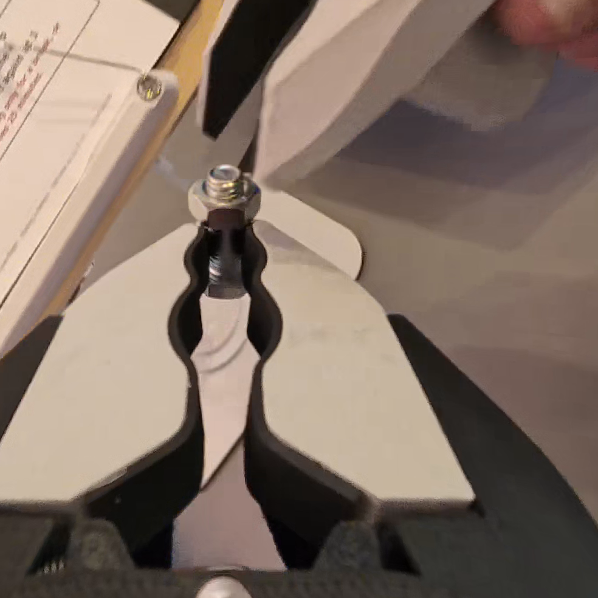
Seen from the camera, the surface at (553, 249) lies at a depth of 28.1cm.
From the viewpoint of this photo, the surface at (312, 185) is 37.9cm away.
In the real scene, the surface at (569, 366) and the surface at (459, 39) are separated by 20.7cm, point to point.
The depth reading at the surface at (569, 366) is 26.2cm.
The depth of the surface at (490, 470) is 7.3cm.
